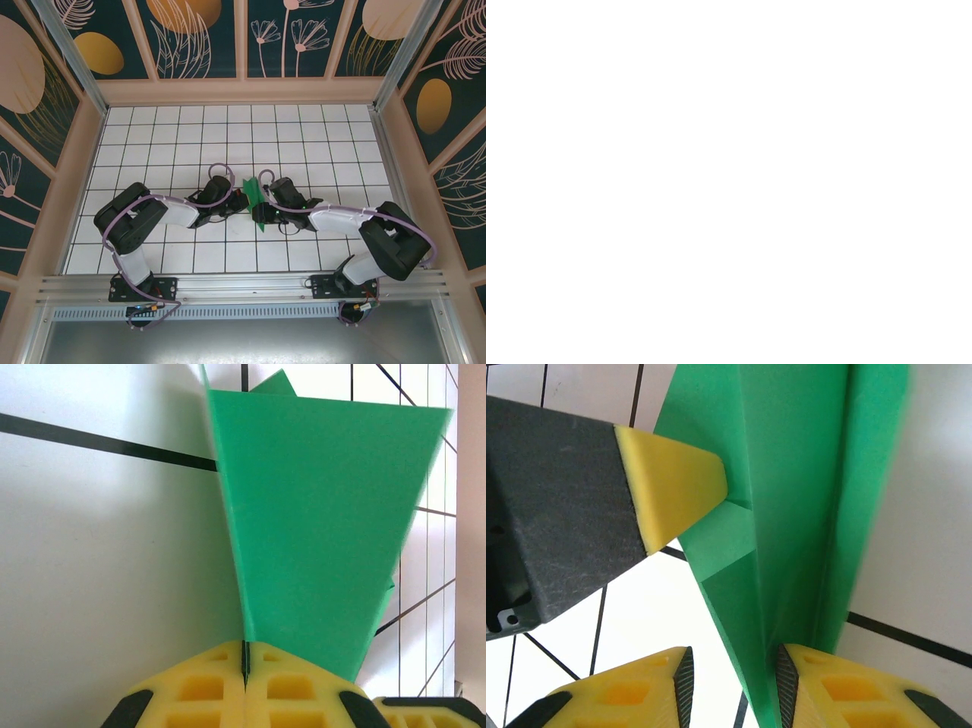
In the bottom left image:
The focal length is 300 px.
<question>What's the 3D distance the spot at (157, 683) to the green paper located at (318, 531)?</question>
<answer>3 inches</answer>
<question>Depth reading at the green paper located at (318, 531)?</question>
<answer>Roughly 4 inches from the viewpoint.</answer>
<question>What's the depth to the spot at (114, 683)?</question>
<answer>Looks like 3 inches.</answer>
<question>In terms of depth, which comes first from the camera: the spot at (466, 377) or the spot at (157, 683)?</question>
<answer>Looks like the spot at (157, 683).</answer>
